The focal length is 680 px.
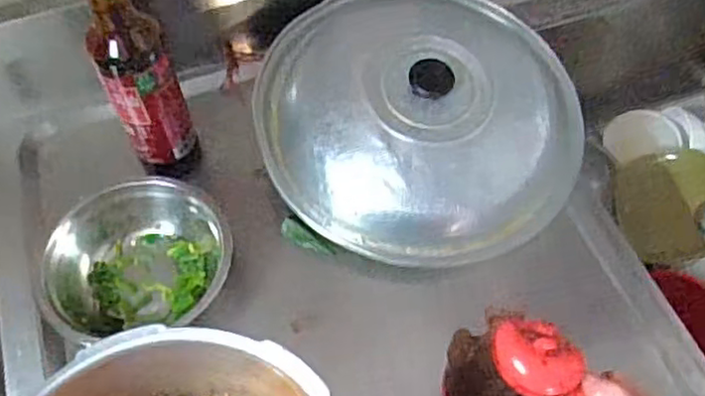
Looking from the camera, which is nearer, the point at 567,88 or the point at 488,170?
the point at 488,170

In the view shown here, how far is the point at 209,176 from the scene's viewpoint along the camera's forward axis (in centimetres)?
72.5

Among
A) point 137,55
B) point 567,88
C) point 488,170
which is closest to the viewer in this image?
point 137,55

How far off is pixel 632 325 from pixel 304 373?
337 mm

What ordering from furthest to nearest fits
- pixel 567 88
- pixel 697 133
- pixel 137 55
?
pixel 697 133 → pixel 567 88 → pixel 137 55

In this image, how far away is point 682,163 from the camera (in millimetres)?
916

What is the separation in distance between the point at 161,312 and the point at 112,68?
0.726 feet

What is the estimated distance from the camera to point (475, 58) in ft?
2.287

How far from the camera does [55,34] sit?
810mm

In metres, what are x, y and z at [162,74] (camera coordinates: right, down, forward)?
(-0.171, -0.111, 0.625)

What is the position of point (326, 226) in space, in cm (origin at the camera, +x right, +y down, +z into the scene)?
(-2.5, 2.8, 66.2)

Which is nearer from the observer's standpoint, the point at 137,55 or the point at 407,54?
the point at 137,55

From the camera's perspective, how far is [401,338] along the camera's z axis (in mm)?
668

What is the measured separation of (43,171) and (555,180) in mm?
531

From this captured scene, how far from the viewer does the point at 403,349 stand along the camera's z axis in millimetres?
667

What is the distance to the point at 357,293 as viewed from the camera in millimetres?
680

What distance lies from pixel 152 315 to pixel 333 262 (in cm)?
17.7

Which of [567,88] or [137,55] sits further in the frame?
[567,88]

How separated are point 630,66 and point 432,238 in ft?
1.748

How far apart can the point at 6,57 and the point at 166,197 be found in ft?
1.039

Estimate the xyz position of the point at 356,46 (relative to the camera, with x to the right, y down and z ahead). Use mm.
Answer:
(5, -152, 680)

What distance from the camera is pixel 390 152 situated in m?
0.642

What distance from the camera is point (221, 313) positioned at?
69.6 cm
